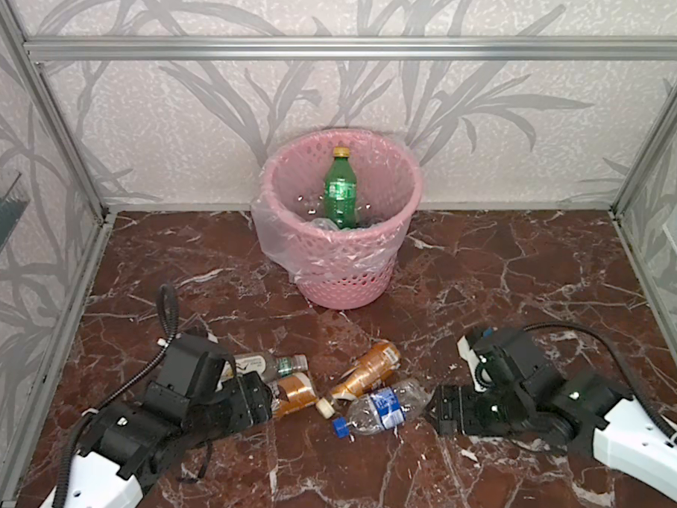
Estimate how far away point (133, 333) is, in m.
1.04
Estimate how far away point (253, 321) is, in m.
1.05
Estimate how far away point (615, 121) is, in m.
1.12
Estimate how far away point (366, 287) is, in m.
1.01
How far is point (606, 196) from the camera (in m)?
1.28
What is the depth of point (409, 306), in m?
1.08
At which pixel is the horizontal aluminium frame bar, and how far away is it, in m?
(648, 48), 0.961 m
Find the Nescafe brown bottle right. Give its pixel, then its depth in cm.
(374, 368), 93.0 cm
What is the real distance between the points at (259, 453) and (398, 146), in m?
0.58
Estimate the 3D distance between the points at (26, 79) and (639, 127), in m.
1.19
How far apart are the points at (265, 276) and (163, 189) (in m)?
0.34
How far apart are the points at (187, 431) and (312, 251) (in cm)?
39.3
